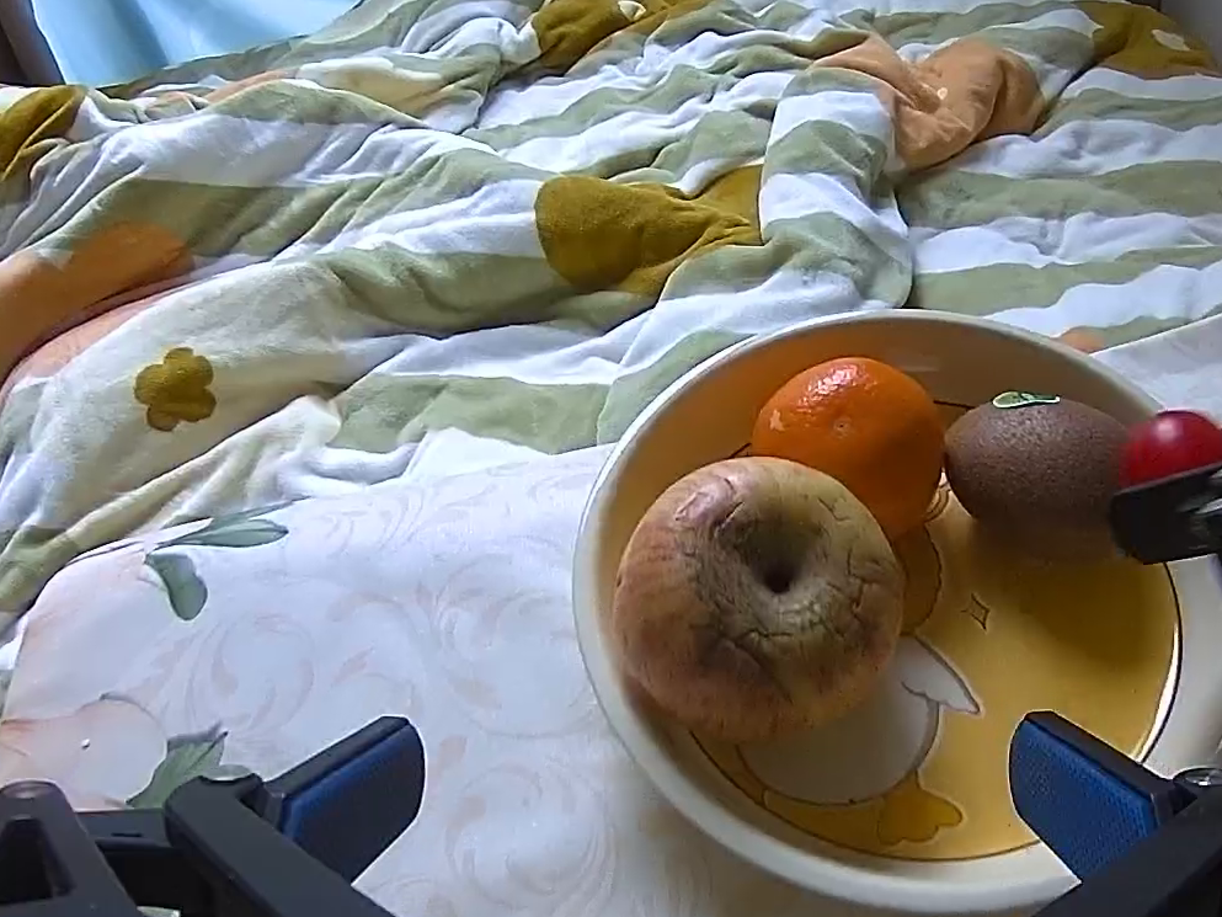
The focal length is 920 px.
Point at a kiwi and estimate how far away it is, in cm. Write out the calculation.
Position in the image: (1033, 474)
Endpoints: (1023, 549), (1040, 402)
Size in the image = √((1040 - 1023)² + (549 - 402)²) = 148 px
Actual size ≈ 4.3 cm
Depth = focal length · actual size / size in the image = 920 · 4.3 / 148 = 26.7 cm
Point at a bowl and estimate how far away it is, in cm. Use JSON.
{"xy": [889, 803], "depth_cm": 22.6}
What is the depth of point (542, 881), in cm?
22.3
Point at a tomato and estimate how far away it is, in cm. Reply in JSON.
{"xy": [1177, 441], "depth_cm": 18.8}
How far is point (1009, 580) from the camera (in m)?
0.264
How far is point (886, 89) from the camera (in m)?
0.725
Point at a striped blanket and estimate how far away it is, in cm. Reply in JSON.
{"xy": [452, 224], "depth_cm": 63.6}
